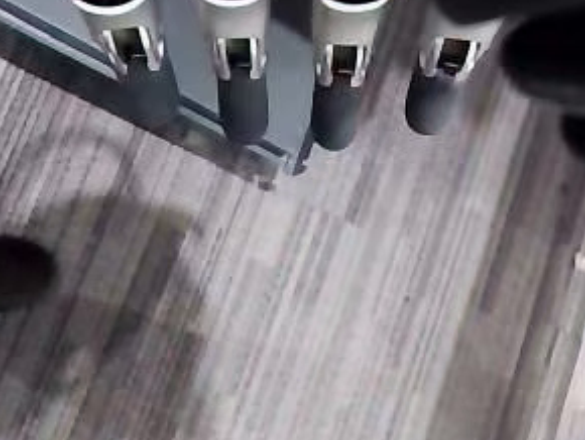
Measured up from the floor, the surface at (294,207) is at 0.0 in.
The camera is 24.5 in above the floor.
